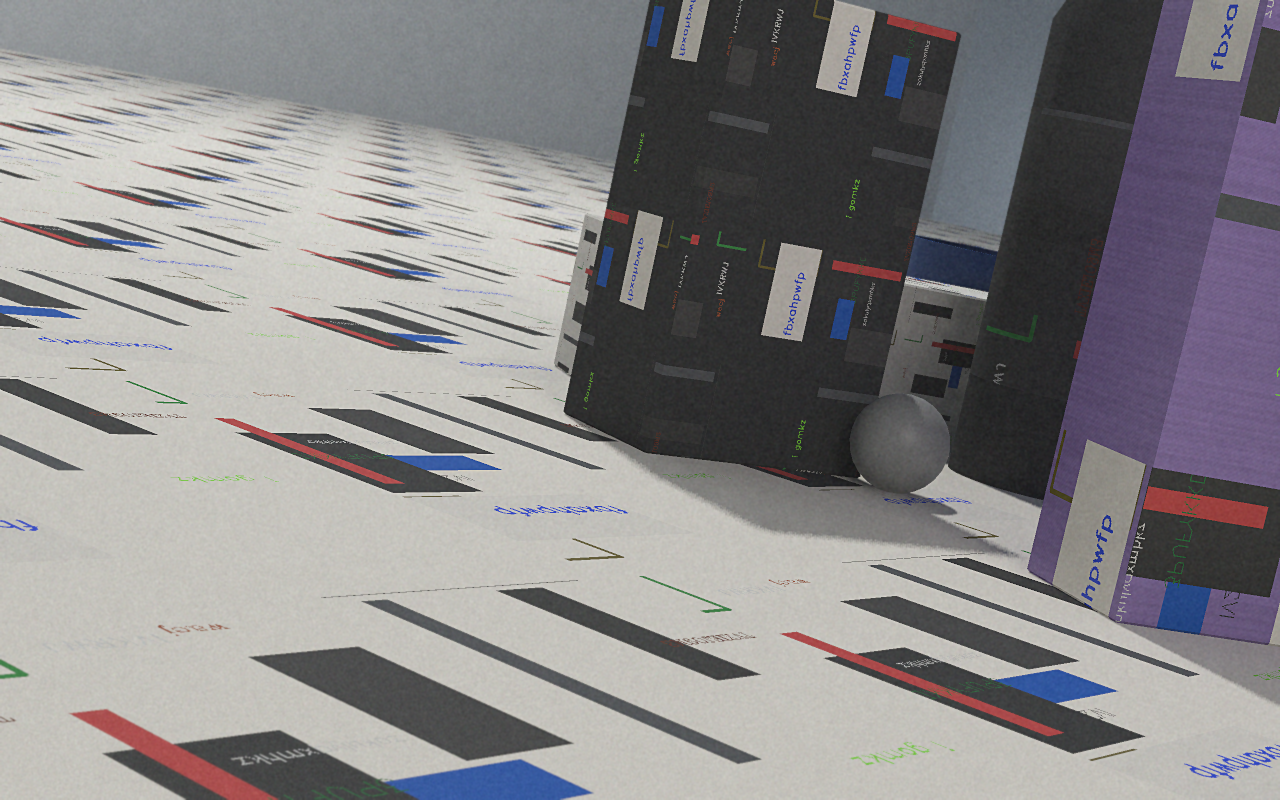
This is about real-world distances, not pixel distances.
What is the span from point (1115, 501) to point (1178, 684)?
88mm

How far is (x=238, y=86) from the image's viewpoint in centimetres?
402.1

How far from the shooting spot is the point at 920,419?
0.764m

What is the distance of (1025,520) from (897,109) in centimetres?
15.6

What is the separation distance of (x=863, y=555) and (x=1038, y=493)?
0.726 ft

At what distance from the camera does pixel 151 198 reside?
1345 mm

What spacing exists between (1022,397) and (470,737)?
0.501 metres

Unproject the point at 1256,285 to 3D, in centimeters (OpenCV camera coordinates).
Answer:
(17.6, -3.3, 61.4)

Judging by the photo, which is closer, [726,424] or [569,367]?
[726,424]

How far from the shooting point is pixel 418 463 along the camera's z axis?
0.638 m

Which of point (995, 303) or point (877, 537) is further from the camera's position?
point (995, 303)

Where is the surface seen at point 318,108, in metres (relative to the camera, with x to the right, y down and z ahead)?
(-0.610, -0.553, 4.079)

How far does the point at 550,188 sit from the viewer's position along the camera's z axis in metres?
2.738

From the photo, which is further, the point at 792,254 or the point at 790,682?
the point at 792,254

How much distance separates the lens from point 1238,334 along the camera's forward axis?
61.5 centimetres

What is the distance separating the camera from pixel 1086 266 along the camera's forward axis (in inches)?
32.85

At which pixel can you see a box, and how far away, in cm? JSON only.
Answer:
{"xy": [759, 229], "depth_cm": 75.2}

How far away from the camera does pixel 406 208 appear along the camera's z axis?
176.5 cm
